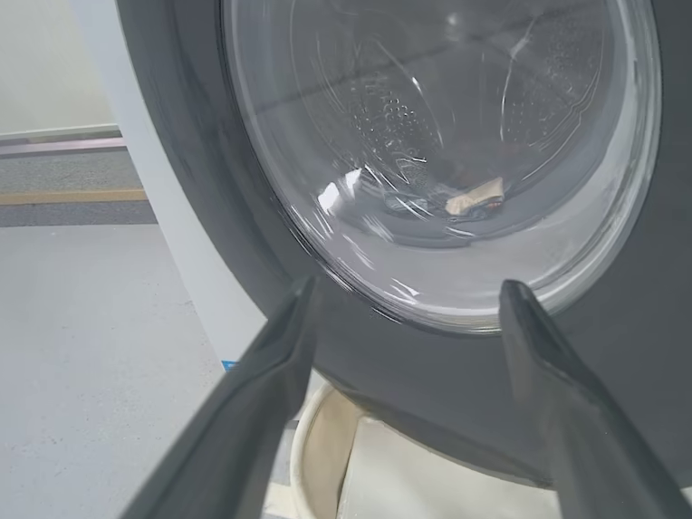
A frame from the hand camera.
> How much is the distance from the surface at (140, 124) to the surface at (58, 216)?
roughly 123.3 centimeters
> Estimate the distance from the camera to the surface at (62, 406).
Close to 85.9 centimeters.
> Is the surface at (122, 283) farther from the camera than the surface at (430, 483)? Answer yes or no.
yes
